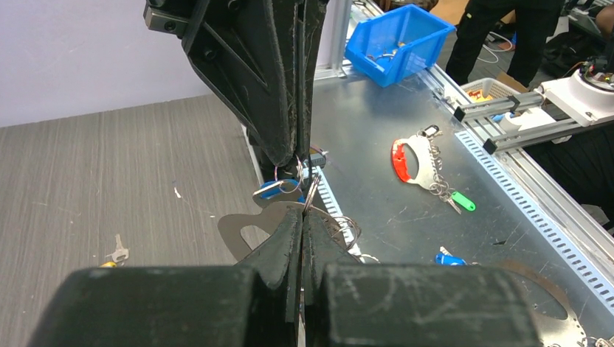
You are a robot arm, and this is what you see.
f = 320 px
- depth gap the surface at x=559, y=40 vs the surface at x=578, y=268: 1.896 m
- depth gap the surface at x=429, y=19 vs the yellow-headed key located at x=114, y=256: 0.344 m
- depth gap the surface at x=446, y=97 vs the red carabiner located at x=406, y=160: 0.135 m
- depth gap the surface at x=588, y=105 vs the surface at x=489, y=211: 0.134 m
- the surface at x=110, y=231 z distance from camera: 0.540 m
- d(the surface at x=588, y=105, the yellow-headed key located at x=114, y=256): 1.035 m
